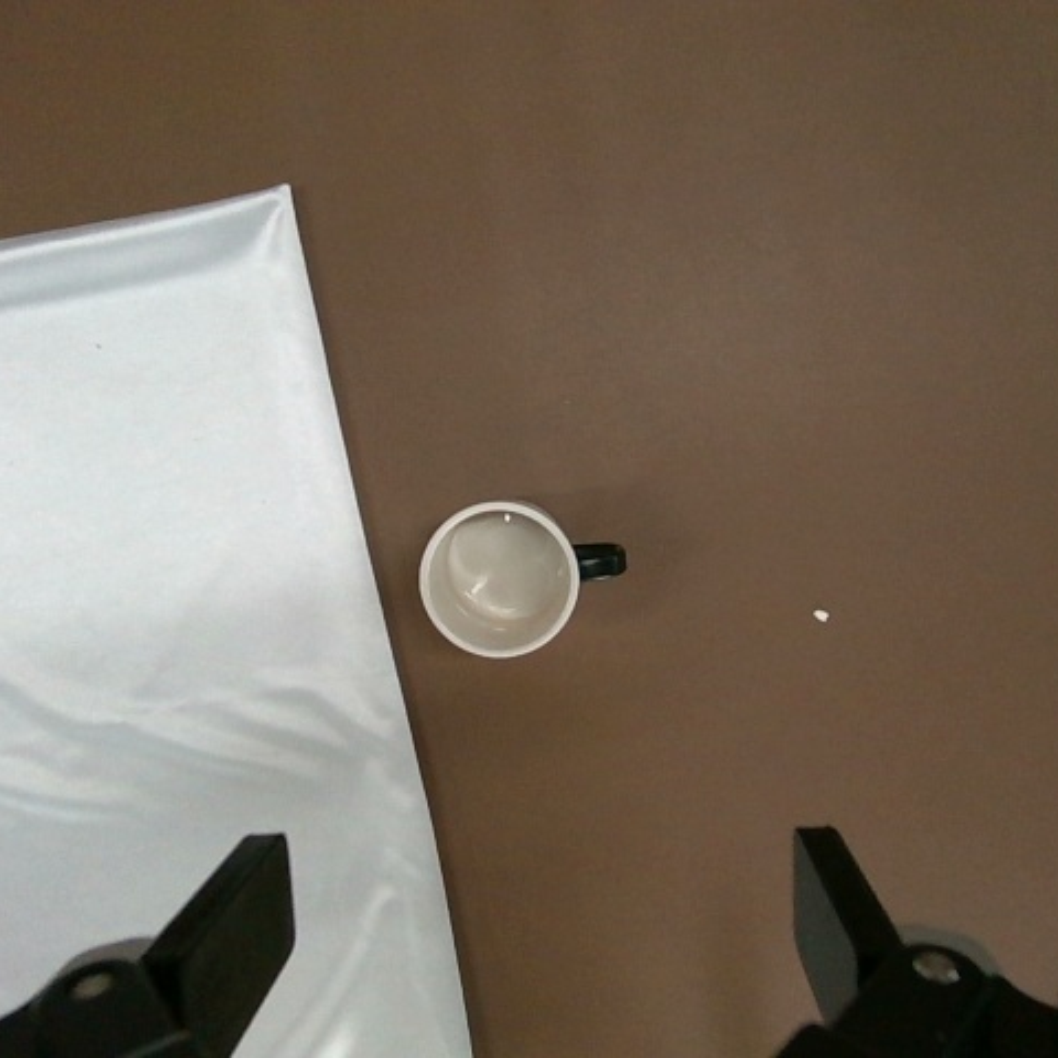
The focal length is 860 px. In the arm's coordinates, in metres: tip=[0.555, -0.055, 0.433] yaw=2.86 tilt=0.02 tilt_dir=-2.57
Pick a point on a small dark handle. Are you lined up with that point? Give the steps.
Small dark handle: pixel (598, 560)
Spot straight below the gripper: (568, 572)
Offset right in the image ≈ 0.019 m
Offset up in the image ≈ 0.004 m
Image right, in the arm's axes = (cos(yaw), sin(yaw)) = (cos(2.86), sin(2.86)) = (-0.961, 0.278)
Image up, in the arm's axes = (-sin(yaw), cos(yaw)) = (-0.278, -0.961)
Move = offset right × image right + offset up × image up = 0.019 × (-0.961, 0.278) + 0.004 × (-0.278, -0.961) = (-0.019, 0.001) m
Target = tip + move = (0.555, -0.055) + (-0.019, 0.001) = (0.536, -0.054) m
Distance to move = √((-0.019)² + 0.001²) = 0.019 m
Lined up (within 0.02 m)? 0.019 < 0.02, so yes
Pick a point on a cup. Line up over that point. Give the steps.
Cup: pixel (499, 571)
Spot straight below the gripper: (568, 572)
Offset right in the image ≈ -0.049 m
Offset up in the image ≈ -0.010 m
Image right, in the arm's axes = (cos(yaw), sin(yaw)) = (cos(2.86), sin(2.86)) = (-0.961, 0.278)
Image up, in the arm's axes = (-sin(yaw), cos(yaw)) = (-0.278, -0.961)
Move = offset right × image right + offset up × image up = -0.049 × (-0.961, 0.278) + (-0.010) × (-0.278, -0.961) = (0.050, -0.004) m
Target = tip + move = (0.555, -0.055) + (0.050, -0.004) = (0.605, -0.059) m
Distance to move = √(0.050² + (-0.004)²) = 0.050 m
Already lined up (within 0.02 m)? 0.050 ≥ 0.02, so no
